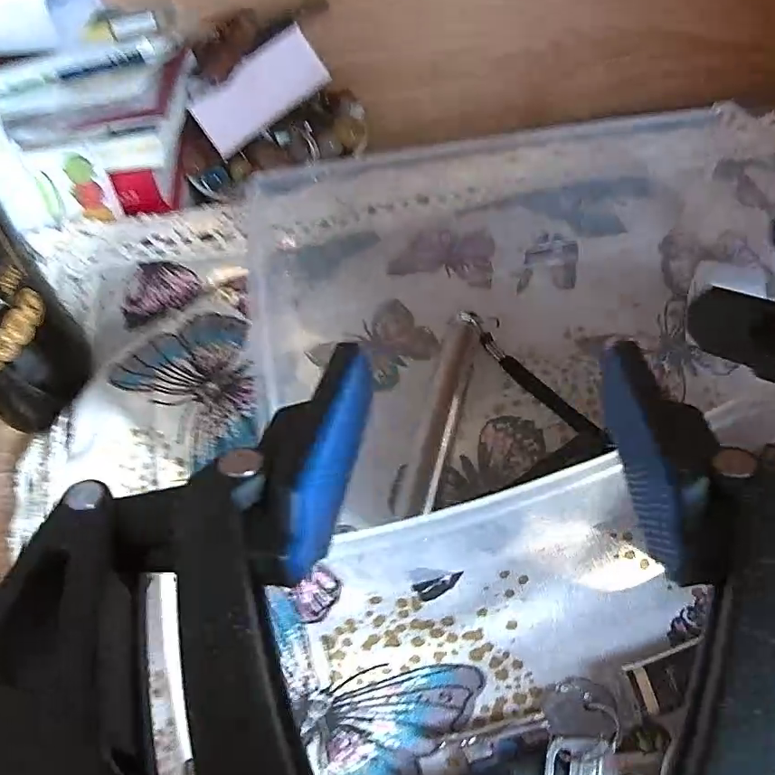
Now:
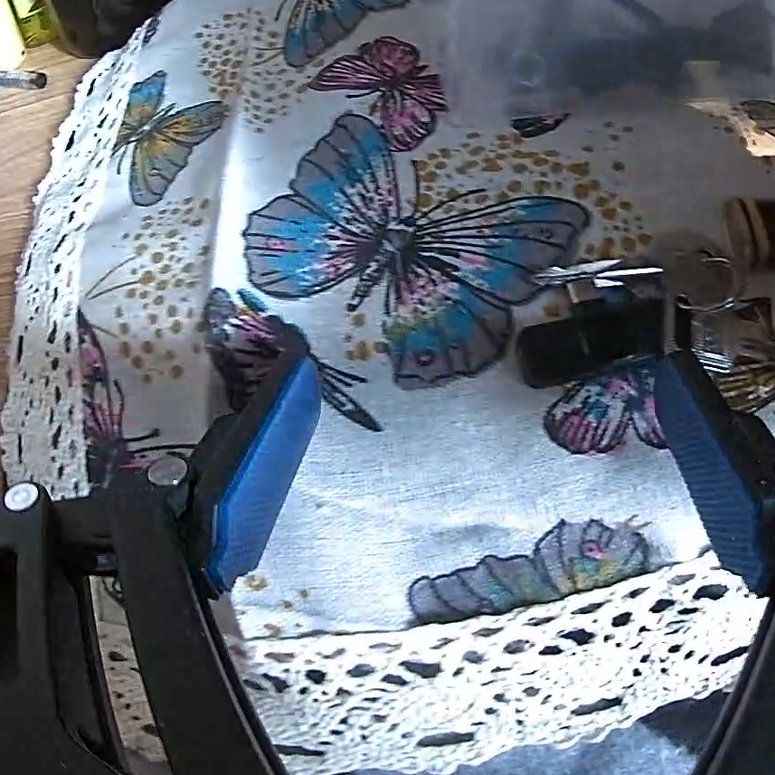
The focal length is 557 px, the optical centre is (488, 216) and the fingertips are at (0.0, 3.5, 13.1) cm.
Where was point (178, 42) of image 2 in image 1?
[95, 455]
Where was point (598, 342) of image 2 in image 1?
out of view
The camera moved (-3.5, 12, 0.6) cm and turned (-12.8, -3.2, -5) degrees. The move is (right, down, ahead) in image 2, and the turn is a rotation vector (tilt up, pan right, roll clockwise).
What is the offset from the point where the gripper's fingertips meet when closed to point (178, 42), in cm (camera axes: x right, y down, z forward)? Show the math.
In image 1: (95, 455)
Lens distortion: too large to triangulate
Depth by eye ≈ 19.9 cm
Right of the camera ≈ -13.0 cm
Down from the camera ≈ -7.3 cm
From the fingertips = (right, down, depth) - fingertips = (-13.0, -7.3, 19.9) - (0.0, 3.5, 13.1) = (-13.0, -10.8, 6.8) cm
Between the fingers? no
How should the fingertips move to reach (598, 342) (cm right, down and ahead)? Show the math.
In image 1: out of view, so can't triangulate
Depth by eye ≈ 13.7 cm
Right of the camera = (x - centre x) · depth / focal length = (598 - 488) · 13.7 / 557 = 2.7 cm
Down from the camera = (y - centre y) · depth / focal length = (342 - 216) · 13.7 / 557 = 3.1 cm
From the fingertips = (right, down, depth) - fingertips = (2.7, 3.1, 13.7) - (0.0, 3.5, 13.1) = (2.7, -0.4, 0.6) cm
Between the fingers? maybe
